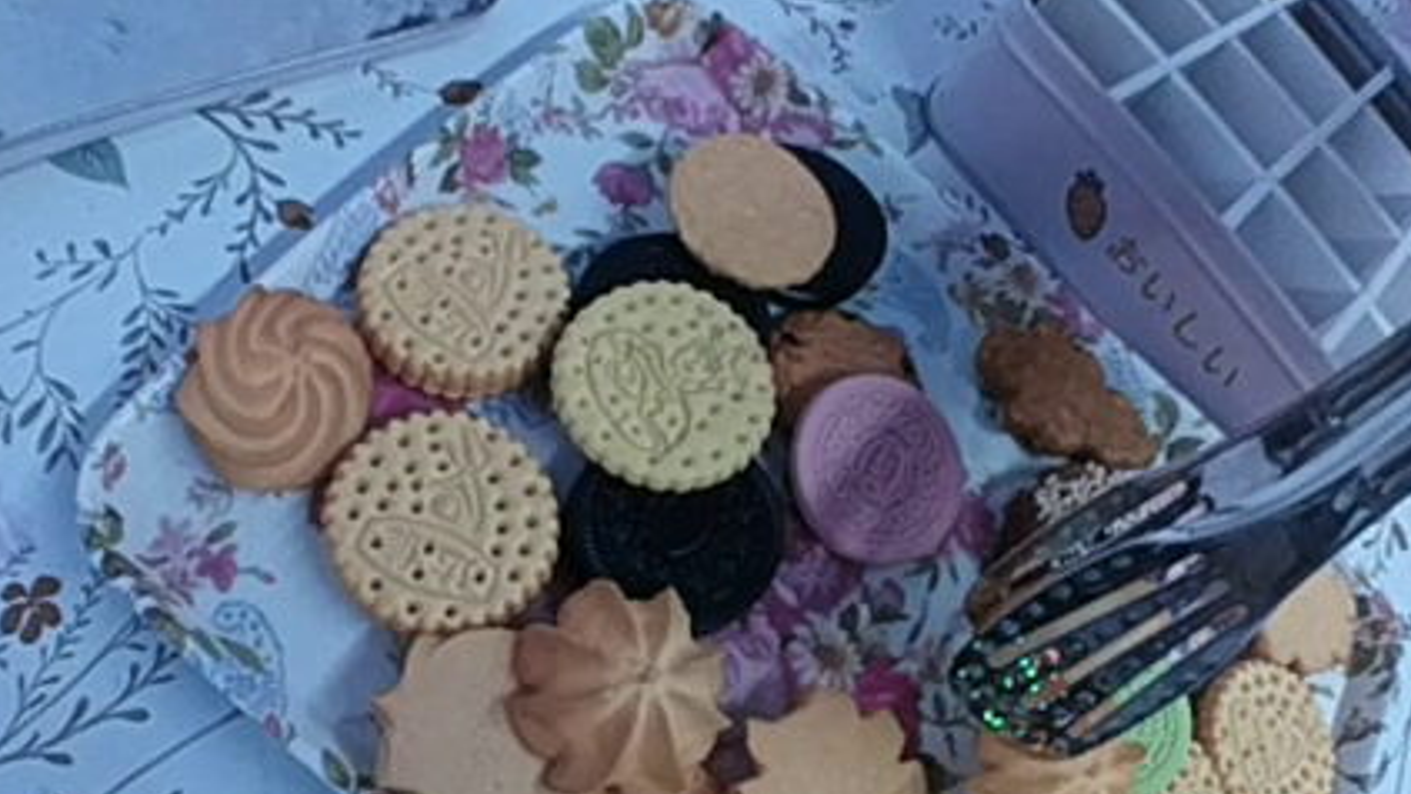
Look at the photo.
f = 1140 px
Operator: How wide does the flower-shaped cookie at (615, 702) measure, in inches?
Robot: Roughly 1.5 in.
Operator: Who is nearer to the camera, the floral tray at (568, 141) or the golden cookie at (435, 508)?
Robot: The golden cookie.
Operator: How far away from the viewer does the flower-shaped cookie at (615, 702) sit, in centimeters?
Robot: Roughly 20.1 cm.
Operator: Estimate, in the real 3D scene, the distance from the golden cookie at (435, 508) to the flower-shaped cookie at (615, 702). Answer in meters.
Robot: Roughly 0.054 m.
